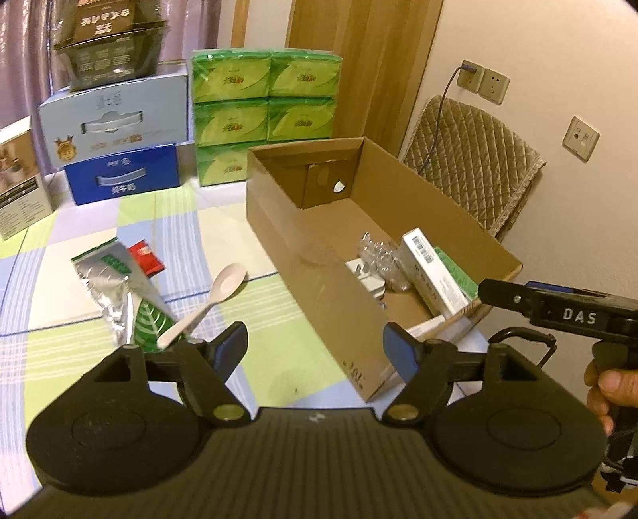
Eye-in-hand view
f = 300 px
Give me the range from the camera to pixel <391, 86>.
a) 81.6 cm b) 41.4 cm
a

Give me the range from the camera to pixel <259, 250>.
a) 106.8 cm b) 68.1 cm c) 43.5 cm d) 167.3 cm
c

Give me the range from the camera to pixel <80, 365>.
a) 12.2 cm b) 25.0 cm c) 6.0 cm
b

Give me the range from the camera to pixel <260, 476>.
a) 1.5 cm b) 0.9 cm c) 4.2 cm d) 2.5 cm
c

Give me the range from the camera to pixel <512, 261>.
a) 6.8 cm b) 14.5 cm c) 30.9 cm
c

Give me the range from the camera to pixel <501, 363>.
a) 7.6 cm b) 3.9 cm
a

